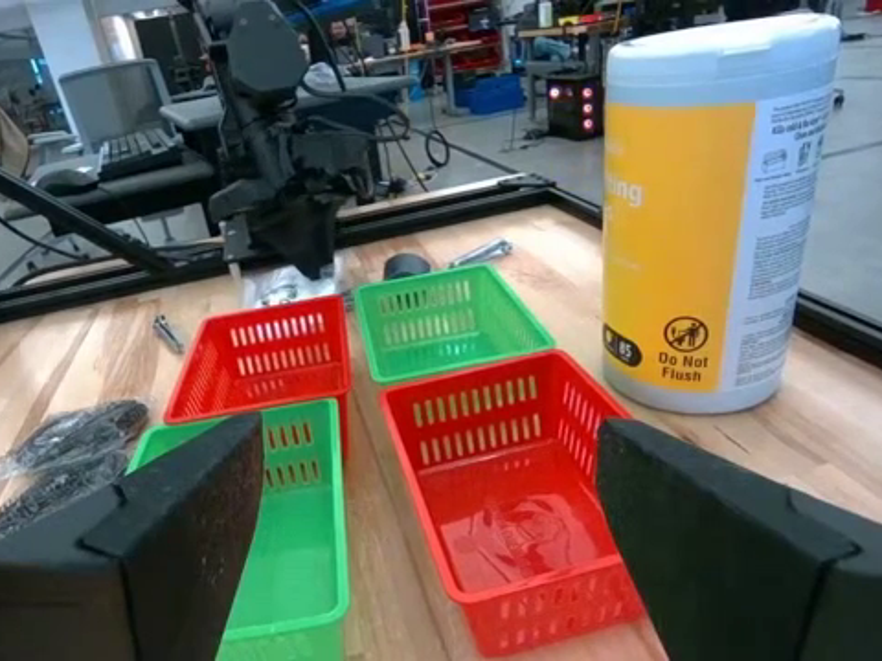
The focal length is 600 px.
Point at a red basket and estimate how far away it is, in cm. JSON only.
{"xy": [269, 355], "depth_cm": 48.9}
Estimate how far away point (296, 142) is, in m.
0.533
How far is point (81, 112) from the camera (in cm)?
316.2
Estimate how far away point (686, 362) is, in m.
0.355
